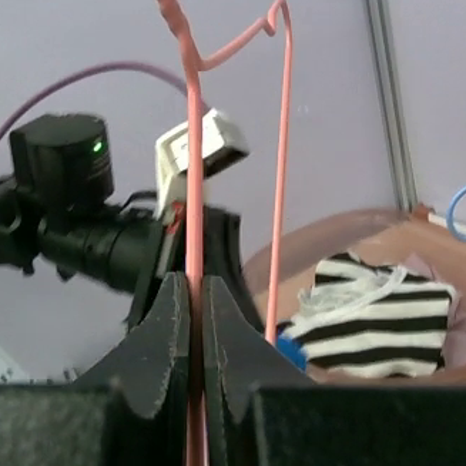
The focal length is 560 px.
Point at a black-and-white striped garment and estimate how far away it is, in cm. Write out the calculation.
Position in the image: (374, 322)
Edges: (301, 300), (444, 341)
Apparent span = sqrt((444 - 301)**2 + (341 - 300)**2) = 149 px
Real span ~ 18.6 cm
Distance = focal length * real span / apparent span = 560 * 18.6 / 149 = 69.9 cm
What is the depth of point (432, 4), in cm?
88.2
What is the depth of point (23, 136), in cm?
39.0
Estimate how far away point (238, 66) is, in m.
0.928
